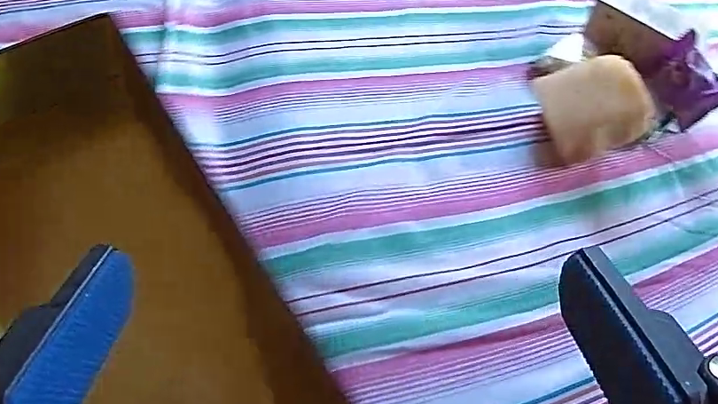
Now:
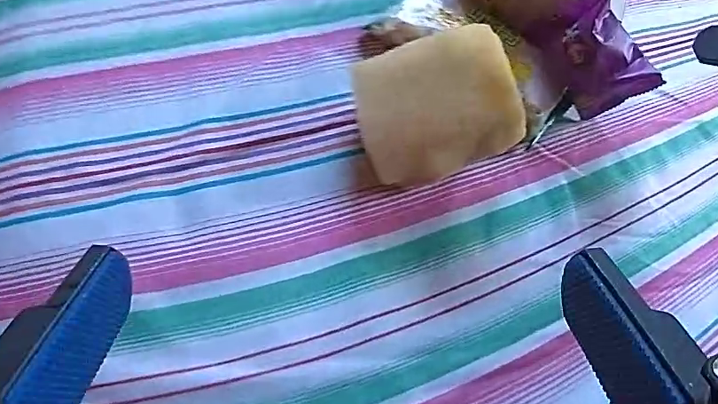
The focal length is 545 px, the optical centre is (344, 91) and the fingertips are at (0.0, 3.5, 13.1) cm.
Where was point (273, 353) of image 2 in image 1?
[495, 263]
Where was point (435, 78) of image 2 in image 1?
[590, 85]
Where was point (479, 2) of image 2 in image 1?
[608, 46]
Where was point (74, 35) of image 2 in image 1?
[316, 53]
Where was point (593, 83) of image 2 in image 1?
[689, 99]
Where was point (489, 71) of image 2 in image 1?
[625, 80]
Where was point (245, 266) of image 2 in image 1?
[471, 208]
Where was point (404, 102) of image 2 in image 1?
[573, 99]
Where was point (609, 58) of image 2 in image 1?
[698, 81]
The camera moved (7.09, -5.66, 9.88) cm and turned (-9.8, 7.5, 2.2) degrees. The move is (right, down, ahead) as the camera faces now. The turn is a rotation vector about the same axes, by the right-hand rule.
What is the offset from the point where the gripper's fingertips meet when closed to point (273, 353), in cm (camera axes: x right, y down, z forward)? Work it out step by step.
Match in image 1: (495, 263)
Lens distortion: noticeable, but triangulation still works here
Corrected for the turn = (495, 263) rotated by (9.8, -7.5, -2.2) degrees = (421, 157)
Disparity in y = 157 - 353 = -196 px
Pixels from centre = 157 - 91 = 66 px
Depth = (focal length * move down - pixels from centre * move ahead) / disparity = (545 * (-5.66) - 66 * 9.88) / (-196) = (-3084.7 - 652.08) / (-196) = -3736.78 / (-196) = 19.1 cm
Right of the camera: about -2.7 cm
Down from the camera: about 10.1 cm
From the fingertips = (right, down, depth) - fingertips = (-2.7, 10.1, 19.1) - (0.0, 3.5, 13.1) = (-2.7, 6.6, 6.0) cm
Between the fingers? no
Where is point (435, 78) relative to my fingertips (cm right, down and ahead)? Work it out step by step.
Match in image 1: (590, 85)
Lens distortion: noticeable, but triangulation still works here
Corrected for the turn = (590, 85) rotated by (9.8, -7.5, -2.2) degrees = (510, -15)
Disparity in y = -15 - 78 = -93 px
Pixels from centre = -15 - 91 = -106 px
Depth = (focal length * move down - pixels from centre * move ahead) / disparity = (545 * (-5.66) - (-106) * 9.88) / (-93) = (-3084.7 - (-1047.28)) / (-93) = -2037.42 / (-93) = 21.9 cm
Right of the camera = (x - centre x) * depth / focal length = (435 - 344) * 21.9 / 545 = 3.7 cm
Down from the camera = (y - centre y) * depth / focal length = (78 - 91) * 21.9 / 545 = -0.5 cm
From the fingertips = (right, down, depth) - fingertips = (3.7, -0.5, 21.9) - (0.0, 3.5, 13.1) = (3.7, -4.0, 8.8) cm
Between the fingers? no
